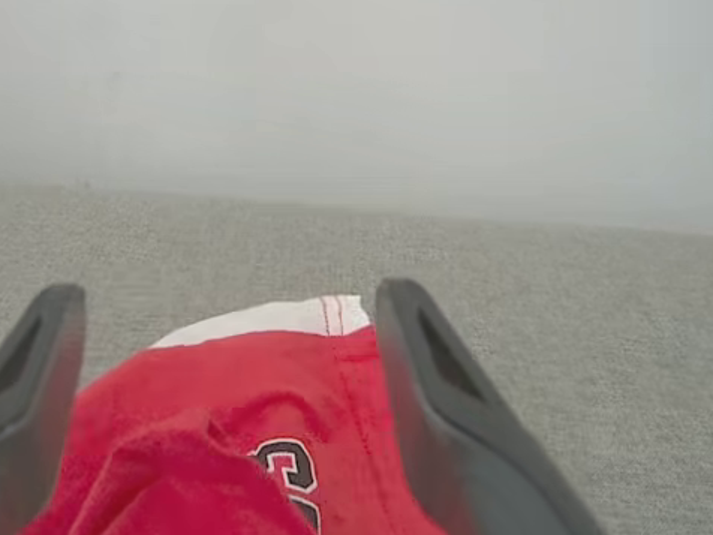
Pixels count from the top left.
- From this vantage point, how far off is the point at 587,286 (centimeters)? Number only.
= 32.2
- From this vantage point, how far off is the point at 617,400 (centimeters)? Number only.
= 26.5
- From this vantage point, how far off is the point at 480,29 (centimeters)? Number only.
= 46.3
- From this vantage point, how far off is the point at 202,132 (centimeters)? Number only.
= 49.7
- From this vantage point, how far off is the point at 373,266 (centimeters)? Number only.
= 32.0
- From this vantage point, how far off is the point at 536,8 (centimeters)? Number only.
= 45.7
